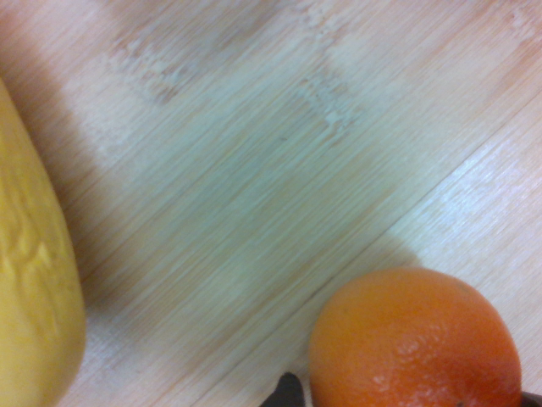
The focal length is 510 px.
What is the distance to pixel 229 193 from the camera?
6.14 inches

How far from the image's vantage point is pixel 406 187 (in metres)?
0.164

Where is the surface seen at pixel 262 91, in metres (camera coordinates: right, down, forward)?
(-0.003, -0.034, 0.153)

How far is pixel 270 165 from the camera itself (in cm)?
15.7

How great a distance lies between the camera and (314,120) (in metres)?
0.156

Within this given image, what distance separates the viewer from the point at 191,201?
15.5cm

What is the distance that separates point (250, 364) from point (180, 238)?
0.046 meters

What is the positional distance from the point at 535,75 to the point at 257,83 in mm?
89

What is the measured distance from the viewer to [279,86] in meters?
0.153

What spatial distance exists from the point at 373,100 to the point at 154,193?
0.072 metres

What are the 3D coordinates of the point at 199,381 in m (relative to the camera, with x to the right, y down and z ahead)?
(-0.022, 0.056, 0.163)

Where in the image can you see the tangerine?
[415,342]

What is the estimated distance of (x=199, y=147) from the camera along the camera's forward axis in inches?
6.01

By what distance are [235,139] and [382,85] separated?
0.157ft

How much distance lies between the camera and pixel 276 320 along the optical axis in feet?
0.537
